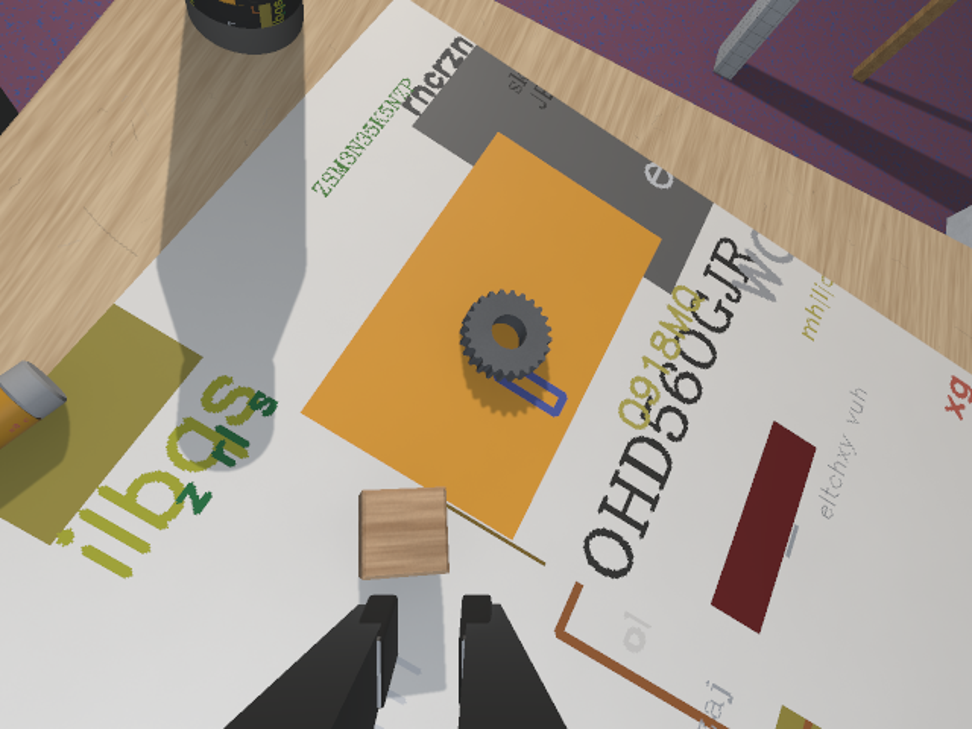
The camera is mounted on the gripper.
The hand is nearer to either the gear or the block, and that one is the block.
The forward offset of pixel (246, 225) from the gripper's fingertips along the approach axis is 5.5 inches.
The horizontal and vertical correction to target pixel (246, 225) is 3.5 inches to the left and 4.0 inches up.
